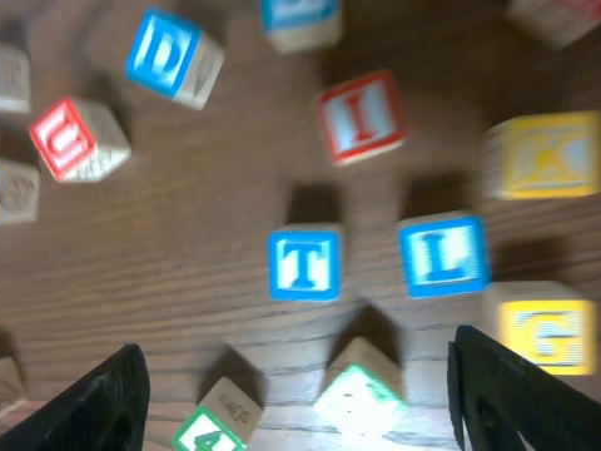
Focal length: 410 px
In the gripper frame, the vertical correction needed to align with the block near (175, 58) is 6.3 centimetres up.
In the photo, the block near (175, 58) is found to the left of the gripper.
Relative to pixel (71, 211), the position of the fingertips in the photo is lower.
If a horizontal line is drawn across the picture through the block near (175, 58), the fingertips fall below it.
